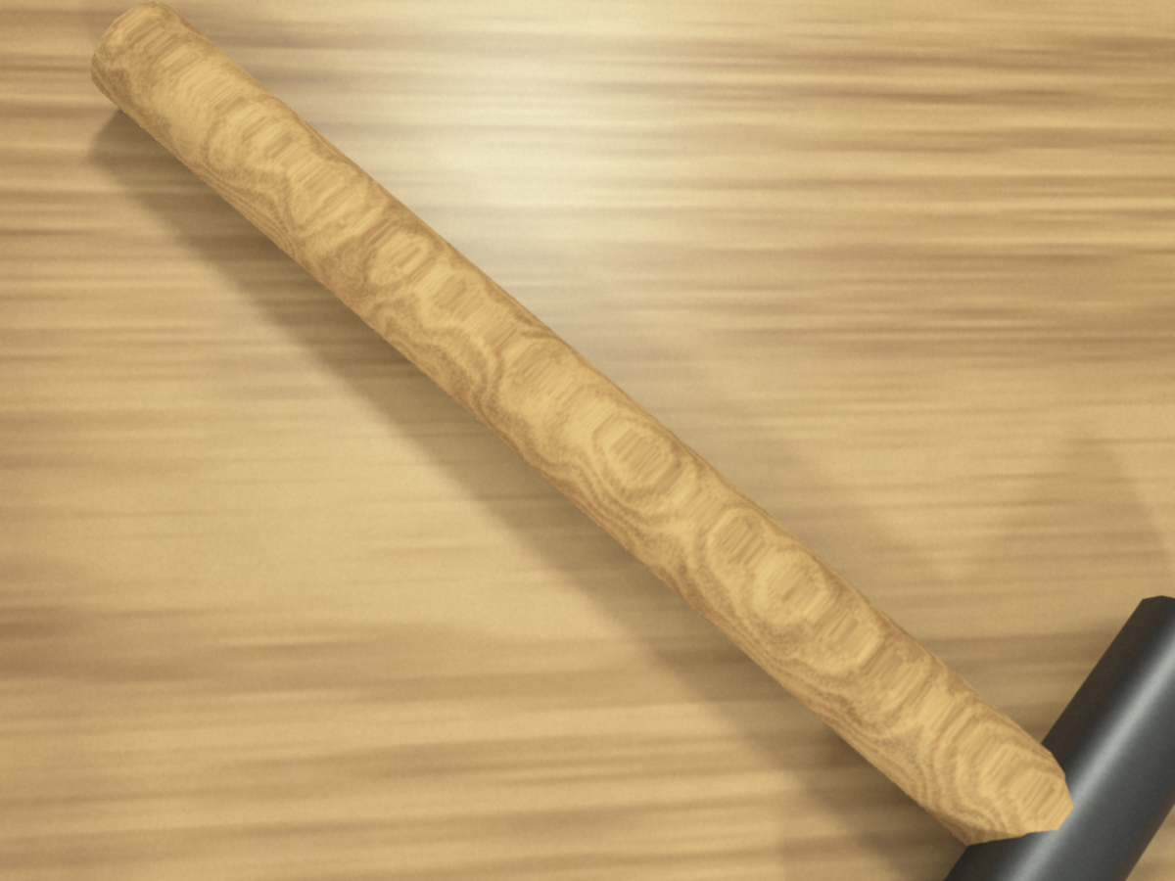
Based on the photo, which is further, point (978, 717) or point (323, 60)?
point (323, 60)

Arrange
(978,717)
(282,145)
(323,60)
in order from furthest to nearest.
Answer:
(323,60), (282,145), (978,717)

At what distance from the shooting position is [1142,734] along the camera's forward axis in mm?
262

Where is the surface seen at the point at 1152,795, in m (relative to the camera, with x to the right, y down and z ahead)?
(0.108, 0.068, 0.259)

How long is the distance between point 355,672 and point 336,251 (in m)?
0.09

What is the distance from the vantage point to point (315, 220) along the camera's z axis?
0.28 m

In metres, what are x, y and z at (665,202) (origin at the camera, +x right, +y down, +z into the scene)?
(0.019, -0.057, 0.325)

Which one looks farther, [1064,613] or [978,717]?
[1064,613]

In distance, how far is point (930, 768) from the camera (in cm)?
25.9

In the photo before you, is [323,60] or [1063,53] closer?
[323,60]

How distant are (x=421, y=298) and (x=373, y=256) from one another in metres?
0.01

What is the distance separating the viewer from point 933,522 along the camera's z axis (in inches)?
11.89

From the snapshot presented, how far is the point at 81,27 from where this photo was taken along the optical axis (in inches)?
12.67

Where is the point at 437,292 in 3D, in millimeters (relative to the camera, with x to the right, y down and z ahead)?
(-31, -31, 279)

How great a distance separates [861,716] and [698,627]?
0.133 feet

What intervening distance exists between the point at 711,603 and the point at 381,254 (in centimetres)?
9.9

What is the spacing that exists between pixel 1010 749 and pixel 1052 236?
139 mm

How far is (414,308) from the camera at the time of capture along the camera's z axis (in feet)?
0.92

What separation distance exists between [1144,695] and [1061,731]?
0.02 meters

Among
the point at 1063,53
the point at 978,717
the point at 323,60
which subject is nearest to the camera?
the point at 978,717

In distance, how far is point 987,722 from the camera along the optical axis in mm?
261

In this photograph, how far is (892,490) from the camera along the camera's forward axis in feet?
1.00

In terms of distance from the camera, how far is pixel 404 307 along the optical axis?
280 millimetres
